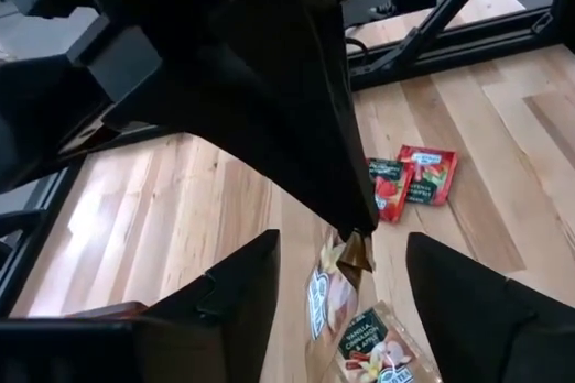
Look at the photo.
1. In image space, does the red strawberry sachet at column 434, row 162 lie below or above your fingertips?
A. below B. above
B
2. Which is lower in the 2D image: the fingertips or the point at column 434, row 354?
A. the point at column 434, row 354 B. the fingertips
A
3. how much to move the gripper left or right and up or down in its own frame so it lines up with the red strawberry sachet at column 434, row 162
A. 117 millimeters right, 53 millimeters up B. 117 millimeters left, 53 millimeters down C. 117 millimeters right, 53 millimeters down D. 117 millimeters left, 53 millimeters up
C
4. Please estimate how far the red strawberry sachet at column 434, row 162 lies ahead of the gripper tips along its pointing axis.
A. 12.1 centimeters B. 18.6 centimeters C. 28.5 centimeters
C
